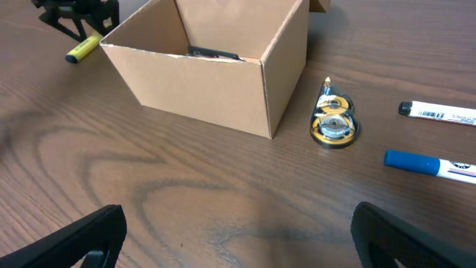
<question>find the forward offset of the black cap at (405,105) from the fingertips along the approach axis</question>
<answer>161 mm ahead.</answer>
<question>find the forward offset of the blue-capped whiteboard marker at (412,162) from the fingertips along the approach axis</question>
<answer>105 mm ahead.</answer>
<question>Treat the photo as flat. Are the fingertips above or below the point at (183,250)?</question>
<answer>The fingertips appear above the point at (183,250) in the photo.</answer>
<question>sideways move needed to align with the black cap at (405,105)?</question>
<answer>Around 171 mm right.</answer>
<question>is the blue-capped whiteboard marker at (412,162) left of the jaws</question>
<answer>No</answer>
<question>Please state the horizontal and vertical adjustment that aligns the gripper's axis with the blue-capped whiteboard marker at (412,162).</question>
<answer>Go 151 mm right and 37 mm down.</answer>
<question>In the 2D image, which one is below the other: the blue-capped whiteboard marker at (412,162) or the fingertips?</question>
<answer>The fingertips appear below the blue-capped whiteboard marker at (412,162) in the 2D image.</answer>
